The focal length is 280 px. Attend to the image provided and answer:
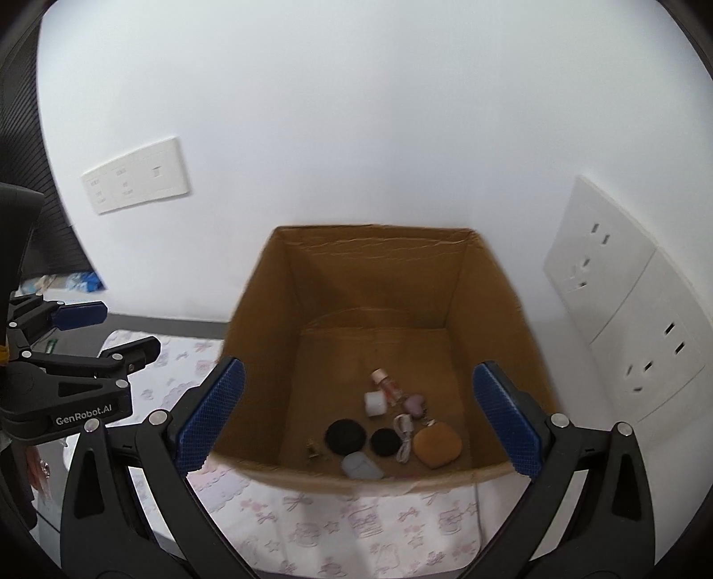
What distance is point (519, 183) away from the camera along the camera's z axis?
0.226 m

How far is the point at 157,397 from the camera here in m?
0.399

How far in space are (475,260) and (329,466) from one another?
1.167 feet

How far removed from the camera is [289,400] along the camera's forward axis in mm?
405

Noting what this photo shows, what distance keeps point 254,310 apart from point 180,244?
0.219 meters

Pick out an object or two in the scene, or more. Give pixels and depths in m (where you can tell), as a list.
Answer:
- orange pouch (437,443): 0.341 m
- white cap (375,403): 0.383 m
- mat (357,526)
- white cable (404,439)
- small pink bottle (388,385): 0.409 m
- grey case (359,466): 0.325 m

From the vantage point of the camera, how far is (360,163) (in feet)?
1.107

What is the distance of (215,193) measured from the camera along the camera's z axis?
0.344 metres

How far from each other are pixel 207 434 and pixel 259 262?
0.275 metres

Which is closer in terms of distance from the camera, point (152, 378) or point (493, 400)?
point (493, 400)

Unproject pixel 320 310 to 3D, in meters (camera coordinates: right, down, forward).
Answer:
(-0.061, 0.045, 0.494)

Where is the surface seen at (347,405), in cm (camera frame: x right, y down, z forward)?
(-1.1, 18.7, 39.8)

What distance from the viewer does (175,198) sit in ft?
1.103

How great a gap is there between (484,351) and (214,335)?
0.498 m

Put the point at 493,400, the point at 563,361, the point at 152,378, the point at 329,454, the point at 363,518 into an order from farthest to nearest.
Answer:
the point at 152,378 → the point at 329,454 → the point at 363,518 → the point at 563,361 → the point at 493,400

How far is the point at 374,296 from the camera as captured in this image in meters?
0.479

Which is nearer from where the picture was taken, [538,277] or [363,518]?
[538,277]

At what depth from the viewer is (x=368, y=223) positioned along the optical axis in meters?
0.401
